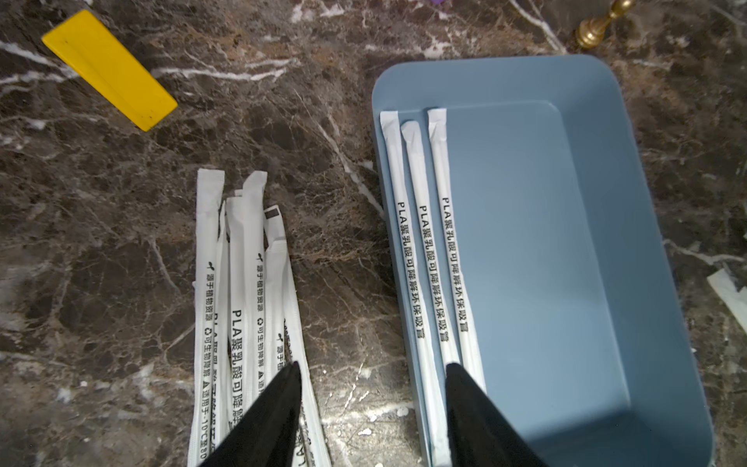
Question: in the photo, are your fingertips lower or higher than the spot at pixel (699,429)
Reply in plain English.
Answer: In the photo, the fingertips appear higher than the spot at pixel (699,429).

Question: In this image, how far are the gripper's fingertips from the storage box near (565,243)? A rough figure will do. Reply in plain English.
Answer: Something like 20 centimetres.

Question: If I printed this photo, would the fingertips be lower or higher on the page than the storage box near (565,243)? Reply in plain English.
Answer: In the photo, the fingertips appear lower than the storage box near (565,243).

